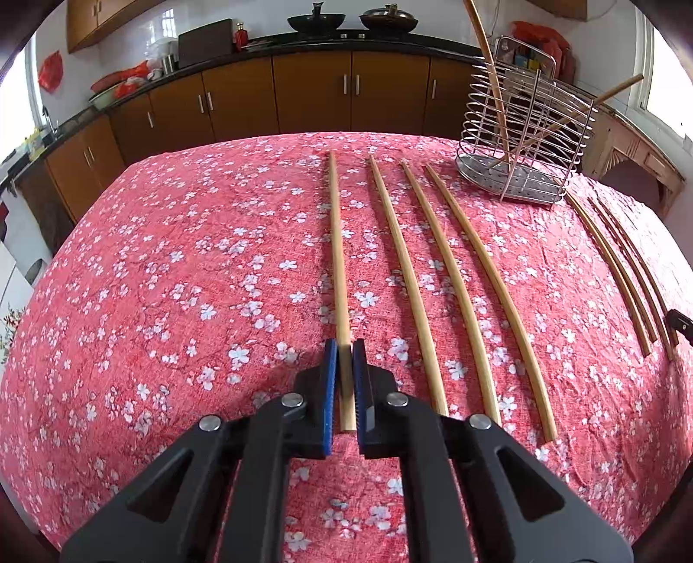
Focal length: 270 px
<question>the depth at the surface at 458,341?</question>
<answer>Roughly 132 millimetres from the viewpoint.</answer>
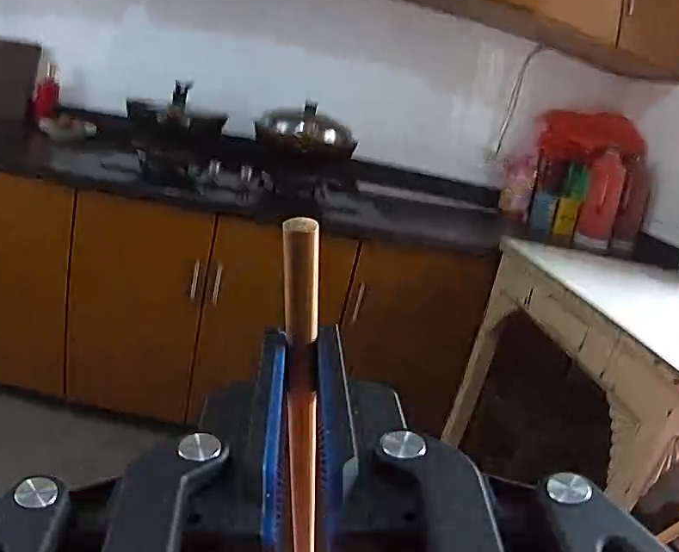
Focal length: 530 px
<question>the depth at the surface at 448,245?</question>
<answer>Roughly 1416 millimetres from the viewpoint.</answer>
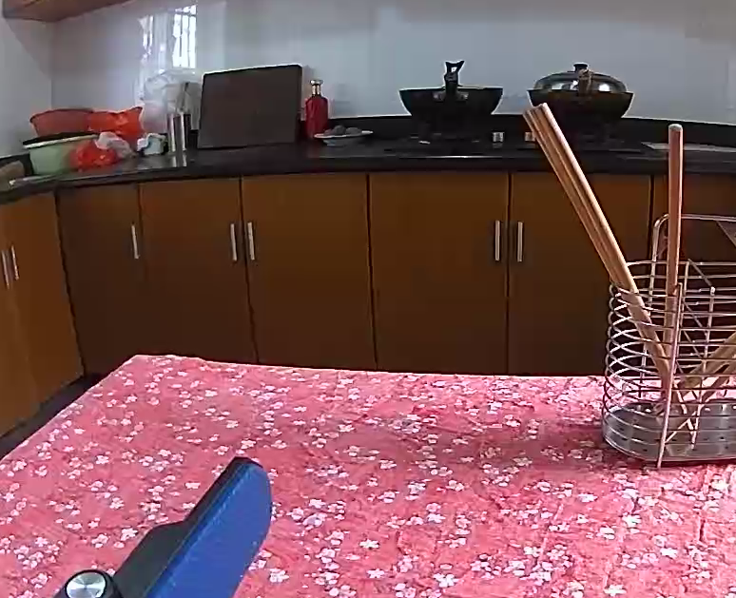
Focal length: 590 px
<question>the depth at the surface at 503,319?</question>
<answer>Roughly 1557 millimetres from the viewpoint.</answer>
